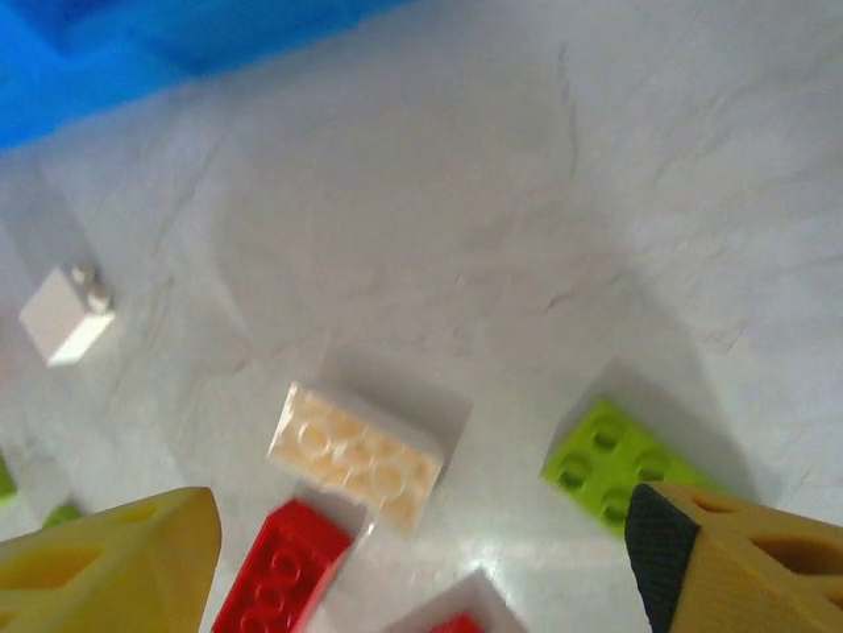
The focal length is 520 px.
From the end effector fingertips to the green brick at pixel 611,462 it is nine centimetres.
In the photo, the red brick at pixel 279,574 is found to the left of the gripper.
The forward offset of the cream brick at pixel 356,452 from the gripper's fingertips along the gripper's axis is eight centimetres.
